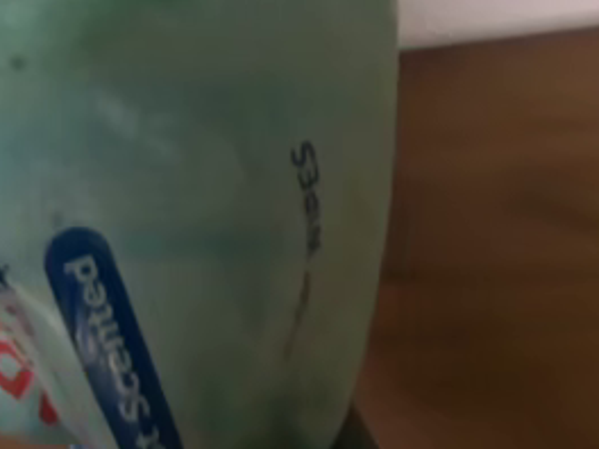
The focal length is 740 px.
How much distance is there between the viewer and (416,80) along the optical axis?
35.1 centimetres

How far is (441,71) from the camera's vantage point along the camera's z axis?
1.156 ft

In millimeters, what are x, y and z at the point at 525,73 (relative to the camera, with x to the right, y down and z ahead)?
(105, -71, 356)

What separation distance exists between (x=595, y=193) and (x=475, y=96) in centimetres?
6.8

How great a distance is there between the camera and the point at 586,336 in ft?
1.047

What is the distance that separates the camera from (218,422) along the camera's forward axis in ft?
0.264

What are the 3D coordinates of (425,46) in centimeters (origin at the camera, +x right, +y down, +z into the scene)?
(5.9, -8.6, 35.7)

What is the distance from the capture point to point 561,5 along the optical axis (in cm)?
37.4

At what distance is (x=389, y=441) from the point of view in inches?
11.75

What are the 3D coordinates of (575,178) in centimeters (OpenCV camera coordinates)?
(12.2, -2.1, 34.1)

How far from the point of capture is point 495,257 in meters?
0.326

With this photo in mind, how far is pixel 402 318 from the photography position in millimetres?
313

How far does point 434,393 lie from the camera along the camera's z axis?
0.305 m
